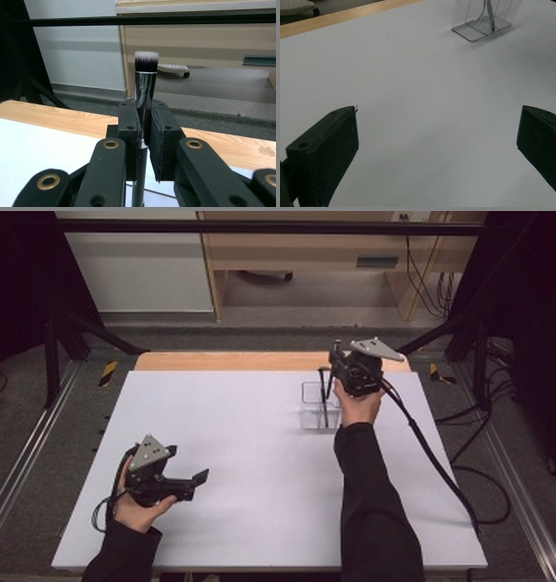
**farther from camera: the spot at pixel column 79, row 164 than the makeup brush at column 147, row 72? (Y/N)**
Y

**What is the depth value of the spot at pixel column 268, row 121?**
1.30 metres

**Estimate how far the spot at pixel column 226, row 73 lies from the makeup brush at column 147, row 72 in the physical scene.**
1.98 metres

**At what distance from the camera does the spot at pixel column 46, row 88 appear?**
1.51 metres

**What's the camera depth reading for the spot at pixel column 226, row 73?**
1.87 metres

